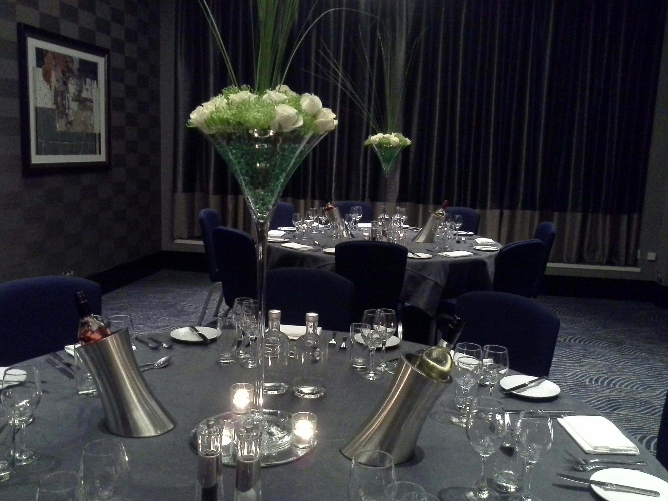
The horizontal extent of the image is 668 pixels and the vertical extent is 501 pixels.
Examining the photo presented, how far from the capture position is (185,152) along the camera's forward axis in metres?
6.32

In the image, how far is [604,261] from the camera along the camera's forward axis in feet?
19.3

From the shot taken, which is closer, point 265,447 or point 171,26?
point 265,447

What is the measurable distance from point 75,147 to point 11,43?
987 millimetres

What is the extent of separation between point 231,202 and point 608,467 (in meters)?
5.39

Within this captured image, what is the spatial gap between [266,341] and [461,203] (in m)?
4.57

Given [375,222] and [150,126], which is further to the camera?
[150,126]

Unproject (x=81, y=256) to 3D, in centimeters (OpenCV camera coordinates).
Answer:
(-217, 5, 518)

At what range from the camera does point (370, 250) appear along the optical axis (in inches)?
125

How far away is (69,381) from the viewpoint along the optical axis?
1.59 meters

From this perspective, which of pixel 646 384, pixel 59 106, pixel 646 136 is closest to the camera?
pixel 646 384

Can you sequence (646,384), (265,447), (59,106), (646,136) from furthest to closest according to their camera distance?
(646,136), (59,106), (646,384), (265,447)

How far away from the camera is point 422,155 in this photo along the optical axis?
6.01 meters

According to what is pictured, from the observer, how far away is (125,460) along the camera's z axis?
1031mm

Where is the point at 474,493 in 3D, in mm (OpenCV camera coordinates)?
(264, 457, 1133)

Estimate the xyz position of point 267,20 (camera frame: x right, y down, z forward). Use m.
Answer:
(-0.16, -0.54, 1.41)

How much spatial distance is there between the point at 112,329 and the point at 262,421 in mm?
573

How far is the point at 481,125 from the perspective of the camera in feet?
19.3

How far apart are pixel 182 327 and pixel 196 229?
4562mm

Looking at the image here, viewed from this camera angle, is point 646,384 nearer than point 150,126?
Yes

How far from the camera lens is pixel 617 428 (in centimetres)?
144

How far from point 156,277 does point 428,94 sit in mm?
3307

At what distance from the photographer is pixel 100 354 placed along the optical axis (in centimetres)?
129
